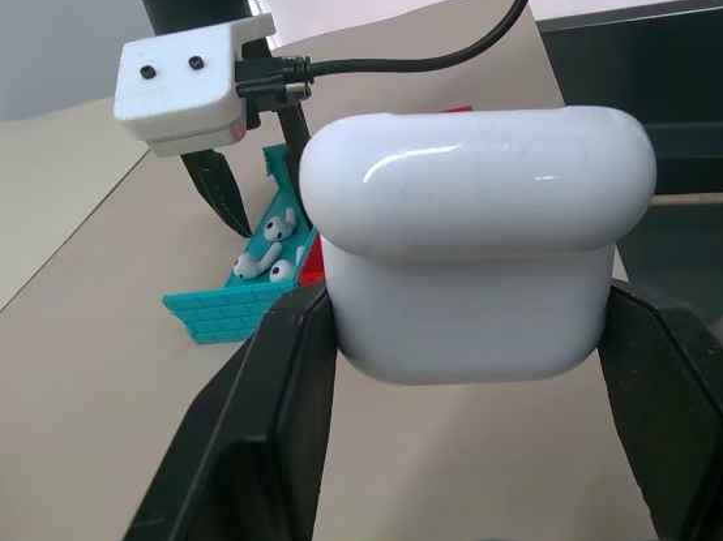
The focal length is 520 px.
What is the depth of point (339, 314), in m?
0.09
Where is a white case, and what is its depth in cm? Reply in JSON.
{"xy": [478, 232], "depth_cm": 7.1}
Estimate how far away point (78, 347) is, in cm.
27.3
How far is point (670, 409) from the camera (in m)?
0.07
